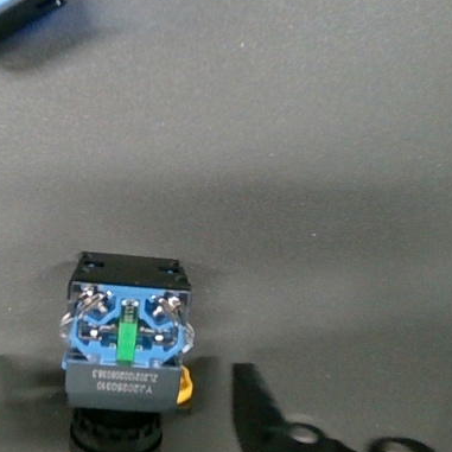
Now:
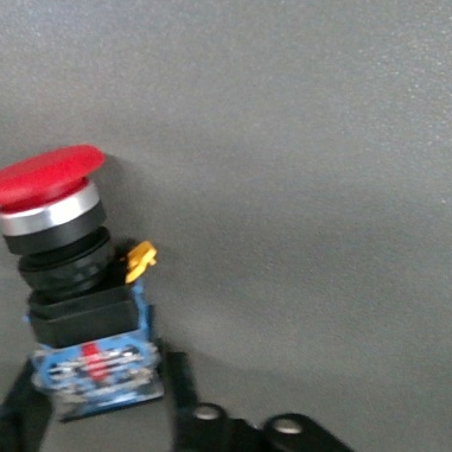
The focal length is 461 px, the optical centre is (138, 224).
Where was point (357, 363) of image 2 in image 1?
out of view
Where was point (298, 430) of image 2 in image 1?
on the gripper
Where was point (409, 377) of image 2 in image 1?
out of view
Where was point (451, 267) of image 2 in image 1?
out of view
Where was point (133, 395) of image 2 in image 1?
moved
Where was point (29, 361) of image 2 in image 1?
on the gripper
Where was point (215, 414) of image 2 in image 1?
on the gripper
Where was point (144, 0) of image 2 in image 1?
out of view
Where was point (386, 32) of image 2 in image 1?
out of view
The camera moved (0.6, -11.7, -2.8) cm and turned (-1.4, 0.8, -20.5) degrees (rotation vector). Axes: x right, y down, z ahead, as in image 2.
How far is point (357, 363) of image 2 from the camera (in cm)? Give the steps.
Same point in image 1: out of view, so can't triangulate
Depth ~ 15.3 cm
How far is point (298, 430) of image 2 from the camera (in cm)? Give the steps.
Same point in image 1: it moves with the camera, so can't triangulate
Depth ~ 10.6 cm
